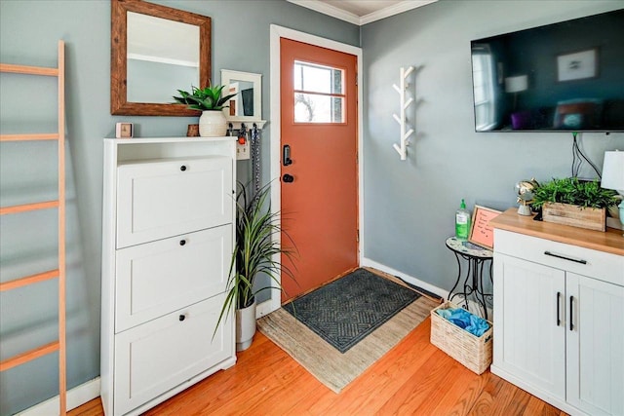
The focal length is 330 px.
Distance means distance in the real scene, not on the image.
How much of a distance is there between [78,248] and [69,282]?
16cm

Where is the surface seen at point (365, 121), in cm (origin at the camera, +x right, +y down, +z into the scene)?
(50, -82, 309)

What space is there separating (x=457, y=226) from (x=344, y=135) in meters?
1.26

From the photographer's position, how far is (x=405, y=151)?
2.73 metres

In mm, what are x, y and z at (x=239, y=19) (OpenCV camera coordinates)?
(-474, -1229, 2145)

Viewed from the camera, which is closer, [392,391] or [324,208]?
[392,391]

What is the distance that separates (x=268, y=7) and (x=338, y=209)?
170 cm

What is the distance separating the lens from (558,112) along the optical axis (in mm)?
1801

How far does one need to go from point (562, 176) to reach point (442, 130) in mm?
848

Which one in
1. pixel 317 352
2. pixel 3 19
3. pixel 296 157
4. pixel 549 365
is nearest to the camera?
pixel 3 19

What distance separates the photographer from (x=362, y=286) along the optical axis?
2.89 m

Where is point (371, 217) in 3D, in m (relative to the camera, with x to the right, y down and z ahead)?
(0.58, 0.09, 3.17)

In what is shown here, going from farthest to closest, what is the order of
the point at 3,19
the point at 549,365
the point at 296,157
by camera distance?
the point at 296,157 → the point at 549,365 → the point at 3,19

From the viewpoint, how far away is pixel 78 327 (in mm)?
1658

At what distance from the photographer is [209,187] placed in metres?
1.76

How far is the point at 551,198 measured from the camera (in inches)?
67.9

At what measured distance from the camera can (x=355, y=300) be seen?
268 centimetres

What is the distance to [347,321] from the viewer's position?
7.87ft

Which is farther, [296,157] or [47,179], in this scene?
[296,157]

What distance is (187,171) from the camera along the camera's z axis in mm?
1663

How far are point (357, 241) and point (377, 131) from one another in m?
1.07

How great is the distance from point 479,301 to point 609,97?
148cm

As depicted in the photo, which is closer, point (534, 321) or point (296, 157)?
point (534, 321)
